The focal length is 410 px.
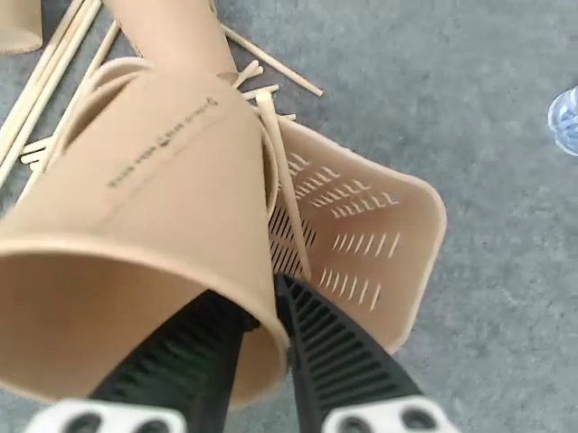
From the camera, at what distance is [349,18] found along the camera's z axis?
351 mm

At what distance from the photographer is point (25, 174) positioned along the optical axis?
0.958ft

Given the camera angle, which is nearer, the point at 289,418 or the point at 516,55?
the point at 289,418

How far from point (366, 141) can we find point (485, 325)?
7.25 inches

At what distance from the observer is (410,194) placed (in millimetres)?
189

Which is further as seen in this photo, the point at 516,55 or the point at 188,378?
the point at 516,55

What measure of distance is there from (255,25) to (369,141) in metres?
0.133

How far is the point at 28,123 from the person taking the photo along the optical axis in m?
0.294

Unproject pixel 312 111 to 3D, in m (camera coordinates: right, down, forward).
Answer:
(0.019, -0.086, 0.335)

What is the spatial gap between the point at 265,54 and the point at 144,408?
0.997ft

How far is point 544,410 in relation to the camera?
342 mm

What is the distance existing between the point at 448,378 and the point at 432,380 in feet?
0.045

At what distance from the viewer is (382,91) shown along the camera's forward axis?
1.143ft

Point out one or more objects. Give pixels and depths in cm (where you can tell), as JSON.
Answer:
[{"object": "paper cup", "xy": [144, 226]}, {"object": "beige basket", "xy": [384, 237], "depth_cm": 22.0}, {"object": "chopstick", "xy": [287, 192]}]

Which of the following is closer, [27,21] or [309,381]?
[309,381]

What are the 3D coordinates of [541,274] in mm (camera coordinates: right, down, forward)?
(222, 51, 356)

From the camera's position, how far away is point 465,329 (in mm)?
337

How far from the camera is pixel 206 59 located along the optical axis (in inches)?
10.28
